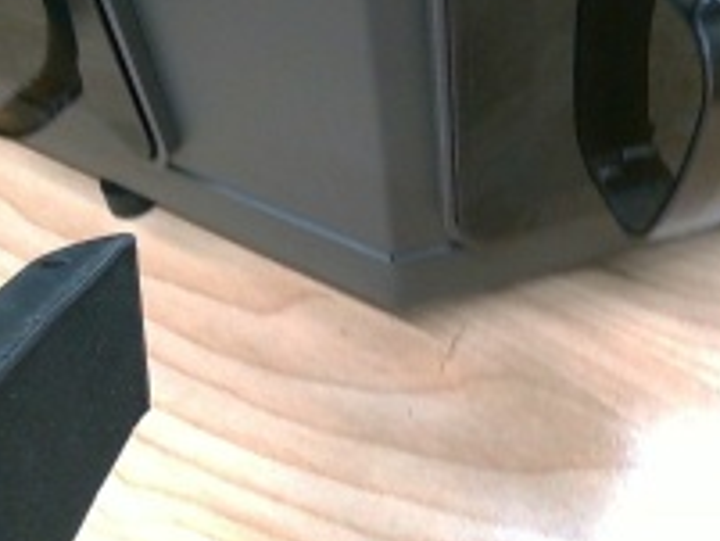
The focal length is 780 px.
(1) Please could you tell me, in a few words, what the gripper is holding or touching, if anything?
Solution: Nothing that can be seen.
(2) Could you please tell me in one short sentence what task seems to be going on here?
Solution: The gripper seems to be near a dark object on a wooden surface, but the exact task isn't clear.
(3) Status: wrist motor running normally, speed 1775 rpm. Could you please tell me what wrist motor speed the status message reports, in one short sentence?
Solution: The reported wrist motor speed is 1775 rpm.
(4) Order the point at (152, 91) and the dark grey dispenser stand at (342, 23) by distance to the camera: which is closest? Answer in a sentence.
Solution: Pretty sure it's the dark grey dispenser stand at (342, 23).
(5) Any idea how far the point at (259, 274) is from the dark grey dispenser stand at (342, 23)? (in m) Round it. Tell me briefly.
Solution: About 0.10 m, straight-line.
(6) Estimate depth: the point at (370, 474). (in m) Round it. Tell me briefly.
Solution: Maybe 0.17 m.
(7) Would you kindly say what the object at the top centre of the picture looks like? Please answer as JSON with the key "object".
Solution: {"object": "dark grey angular casing with black loop-shaped parts on its sides"}
